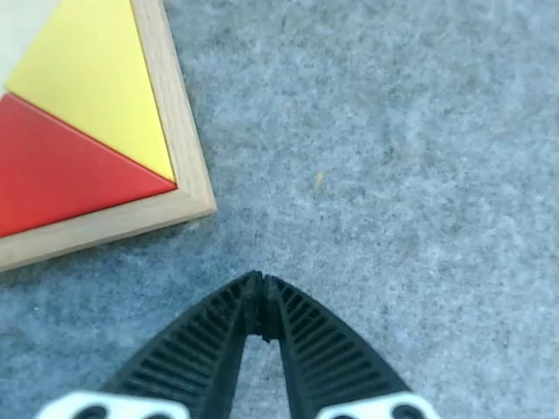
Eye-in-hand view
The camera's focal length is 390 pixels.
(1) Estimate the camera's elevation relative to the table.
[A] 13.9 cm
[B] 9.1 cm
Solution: A
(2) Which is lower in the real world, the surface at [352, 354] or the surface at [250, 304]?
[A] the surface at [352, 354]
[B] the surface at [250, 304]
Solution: B
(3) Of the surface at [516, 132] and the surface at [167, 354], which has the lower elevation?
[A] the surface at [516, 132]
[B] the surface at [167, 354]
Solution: A
